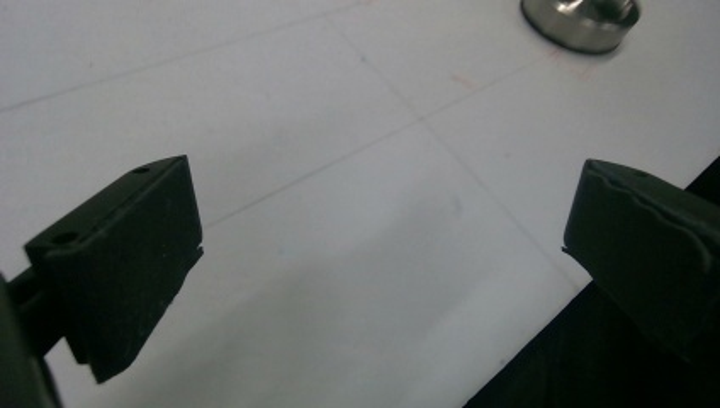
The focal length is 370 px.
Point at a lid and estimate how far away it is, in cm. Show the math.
Pixel: (581, 21)
Opposite edges: (534, 27), (630, 27)
Span in pixels = 630 - 534 = 96 px
Real span ≈ 5.8 cm
Distance = focal length · real span / span in pixels = 370 · 5.8 / 96 = 22.4 cm
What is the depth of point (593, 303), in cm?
15.4
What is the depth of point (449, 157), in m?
0.180
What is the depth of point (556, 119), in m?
0.207
